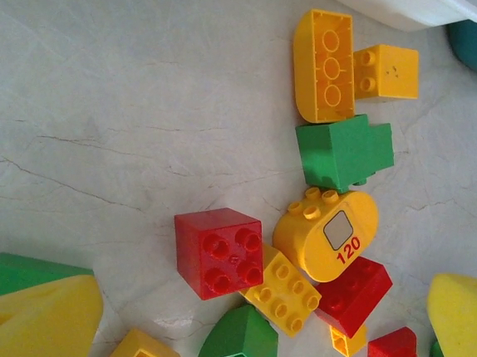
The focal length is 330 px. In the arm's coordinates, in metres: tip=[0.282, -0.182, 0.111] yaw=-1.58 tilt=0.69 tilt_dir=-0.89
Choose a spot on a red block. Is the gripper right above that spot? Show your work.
Red block: at (218, 242)
Where the gripper would land: (187, 244)
Gap right in the picture: about 0.011 m
Gap up in the picture: about 0.001 m
Picture right, in the arm's axes = (cos(yaw), sin(yaw)) = (cos(-1.58), sin(-1.58)) = (-0.009, -1.000)
Picture up, in the arm's axes = (-sin(yaw), cos(yaw)) = (1.000, -0.009)
Move = gap right * picture right + gap up * picture up = 0.011 * (-0.009, -1.000) + 0.001 * (1.000, -0.009) = (0.001, -0.011) m
Target = tip + move = (0.282, -0.182) + (0.001, -0.011) = (0.283, -0.193) m
Distance to move = sqrt(0.001^2 + (-0.011)^2) = 0.011 m
Lined up (within 0.02 m)? 0.011 < 0.02, so yes
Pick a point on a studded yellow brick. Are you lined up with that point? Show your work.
Studded yellow brick: at (285, 298)
Where the gripper would land: (187, 244)
Gap right in the picture: about 0.061 m
Gap up in the picture: about -0.043 m
Picture right, in the arm's axes = (cos(yaw), sin(yaw)) = (cos(-1.58), sin(-1.58)) = (-0.009, -1.000)
Picture up, in the arm's axes = (-sin(yaw), cos(yaw)) = (1.000, -0.009)
Move = gap right * picture right + gap up * picture up = 0.061 * (-0.009, -1.000) + (-0.043) * (1.000, -0.009) = (-0.044, -0.061) m
Target = tip + move = (0.282, -0.182) + (-0.044, -0.061) = (0.238, -0.243) m
Distance to move = sqrt((-0.044)^2 + (-0.061)^2) = 0.075 m
Lined up (within 0.02 m)? 0.075 >= 0.02, so no
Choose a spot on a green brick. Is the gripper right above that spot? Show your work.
Green brick: at (243, 339)
Where the gripper would land: (187, 244)
Gap right in the picture: about 0.031 m
Gap up in the picture: about -0.056 m
Picture right, in the arm's axes = (cos(yaw), sin(yaw)) = (cos(-1.58), sin(-1.58)) = (-0.009, -1.000)
Picture up, in the arm's axes = (-sin(yaw), cos(yaw)) = (1.000, -0.009)
Move = gap right * picture right + gap up * picture up = 0.031 * (-0.009, -1.000) + (-0.056) * (1.000, -0.009) = (-0.056, -0.030) m
Target = tip + move = (0.282, -0.182) + (-0.056, -0.030) = (0.226, -0.212) m
Distance to move = sqrt((-0.056)^2 + (-0.030)^2) = 0.064 m
Lined up (within 0.02 m)? 0.064 >= 0.02, so no
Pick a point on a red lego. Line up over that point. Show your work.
Red lego: at (394, 349)
Where the gripper would land: (187, 244)
Gap right in the picture: about 0.166 m
Gap up in the picture: about -0.110 m
Picture right, in the arm's axes = (cos(yaw), sin(yaw)) = (cos(-1.58), sin(-1.58)) = (-0.009, -1.000)
Picture up, in the arm's axes = (-sin(yaw), cos(yaw)) = (1.000, -0.009)
Move = gap right * picture right + gap up * picture up = 0.166 * (-0.009, -1.000) + (-0.110) * (1.000, -0.009) = (-0.111, -0.165) m
Target = tip + move = (0.282, -0.182) + (-0.111, -0.165) = (0.171, -0.347) m
Distance to move = sqrt((-0.111)^2 + (-0.165)^2) = 0.199 m
Already lined up (within 0.02 m)? 0.199 >= 0.02, so no
